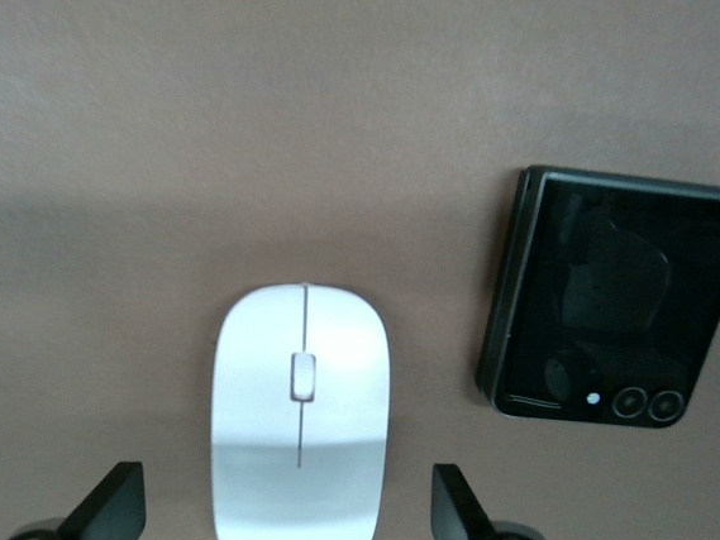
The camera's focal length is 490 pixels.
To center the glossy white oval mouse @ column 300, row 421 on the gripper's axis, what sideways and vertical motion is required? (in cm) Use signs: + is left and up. [-0.5, 2.9]
